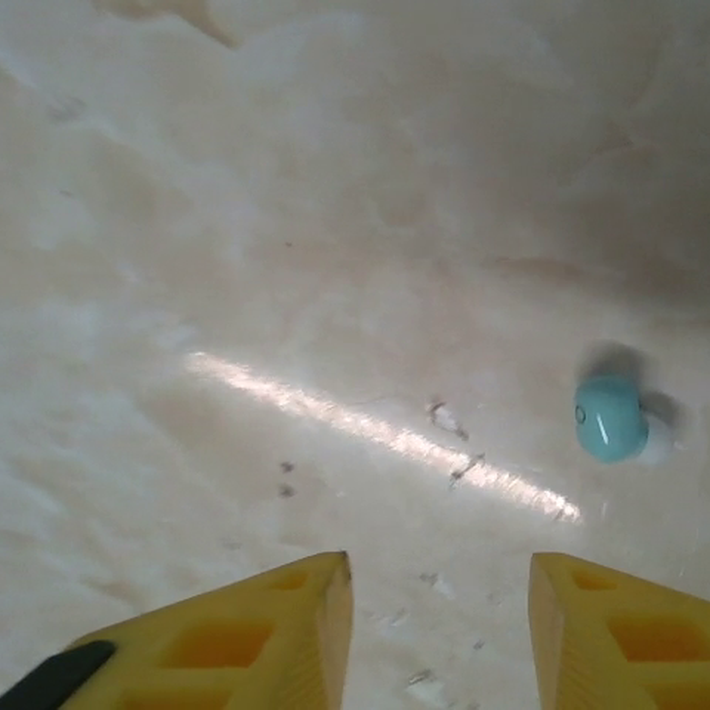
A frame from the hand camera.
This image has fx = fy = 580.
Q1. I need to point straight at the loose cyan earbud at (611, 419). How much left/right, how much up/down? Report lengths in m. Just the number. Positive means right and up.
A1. (0.040, 0.001)

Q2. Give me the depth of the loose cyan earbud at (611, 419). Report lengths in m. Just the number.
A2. 0.135

